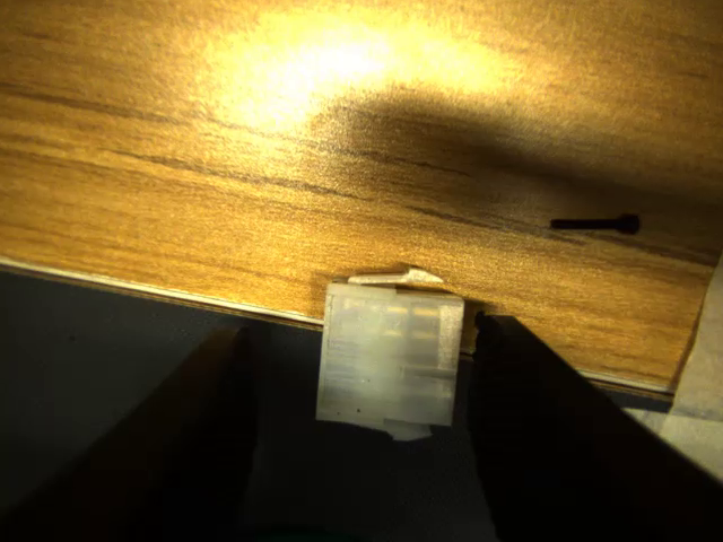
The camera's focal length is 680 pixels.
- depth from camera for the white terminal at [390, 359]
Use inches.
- 5.4 in from the camera.
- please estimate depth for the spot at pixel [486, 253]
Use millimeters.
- 142 mm.
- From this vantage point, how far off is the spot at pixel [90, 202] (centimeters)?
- The camera is 14.2 cm from the spot at pixel [90, 202].
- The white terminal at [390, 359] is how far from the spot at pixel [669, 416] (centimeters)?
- Close to 6.2 cm.
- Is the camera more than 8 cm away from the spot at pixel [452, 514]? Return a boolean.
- True
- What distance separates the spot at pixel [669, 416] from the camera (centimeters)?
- Close to 14.7 cm.
